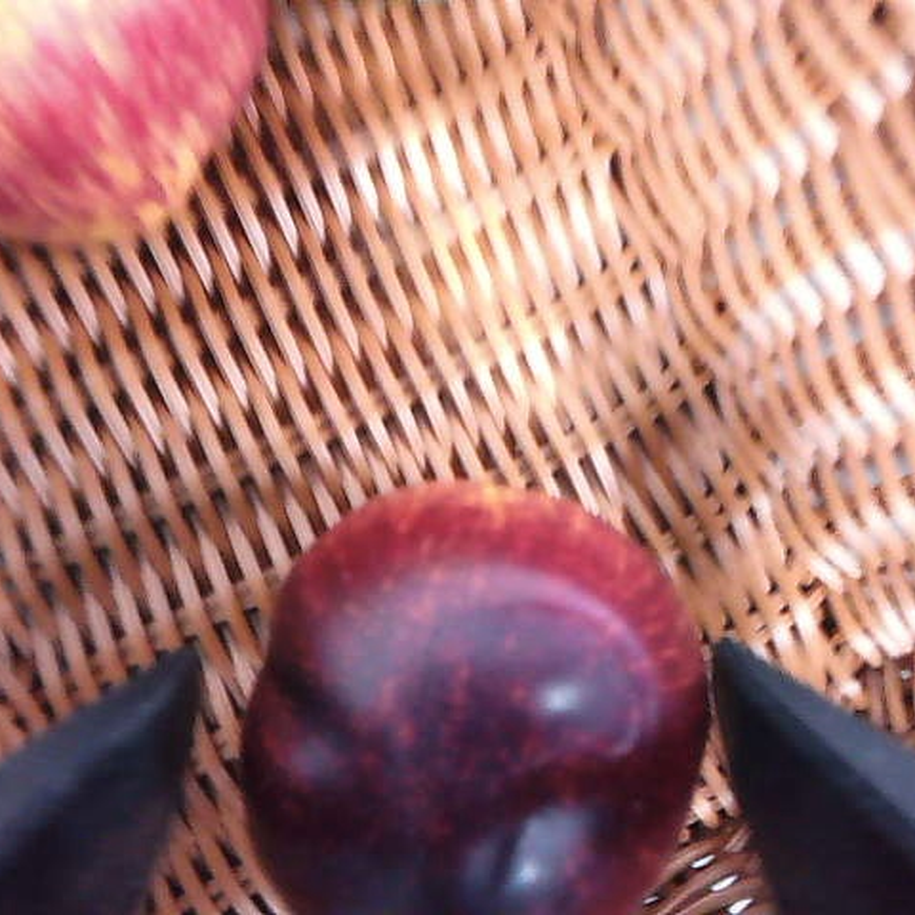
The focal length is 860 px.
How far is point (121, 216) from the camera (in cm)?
12.4
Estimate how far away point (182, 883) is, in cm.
14.8
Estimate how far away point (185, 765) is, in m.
0.116
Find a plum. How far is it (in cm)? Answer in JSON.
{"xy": [477, 702], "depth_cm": 9.0}
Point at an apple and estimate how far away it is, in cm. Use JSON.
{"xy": [35, 107], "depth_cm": 10.0}
